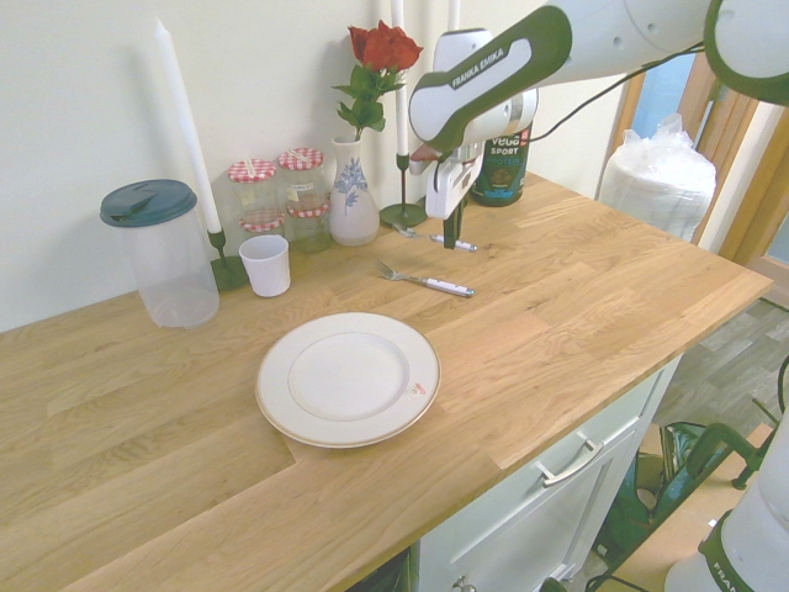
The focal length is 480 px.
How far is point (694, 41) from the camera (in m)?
0.423
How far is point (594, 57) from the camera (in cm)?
44.8
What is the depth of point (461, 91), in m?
0.550
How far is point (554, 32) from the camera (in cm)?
44.5
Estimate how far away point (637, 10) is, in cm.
40.5
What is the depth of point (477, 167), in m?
0.852
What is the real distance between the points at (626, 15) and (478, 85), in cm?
15.7
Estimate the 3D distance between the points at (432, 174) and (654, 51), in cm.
34.5
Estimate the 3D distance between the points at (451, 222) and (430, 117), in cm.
26.9
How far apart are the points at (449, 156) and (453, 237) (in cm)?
17.2
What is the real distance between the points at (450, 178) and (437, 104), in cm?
15.6
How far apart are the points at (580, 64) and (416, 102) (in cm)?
21.4
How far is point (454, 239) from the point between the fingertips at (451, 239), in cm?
1.6
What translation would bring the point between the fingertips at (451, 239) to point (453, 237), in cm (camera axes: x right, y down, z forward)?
0.0, -0.2, -1.9
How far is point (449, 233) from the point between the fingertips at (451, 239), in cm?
2.4
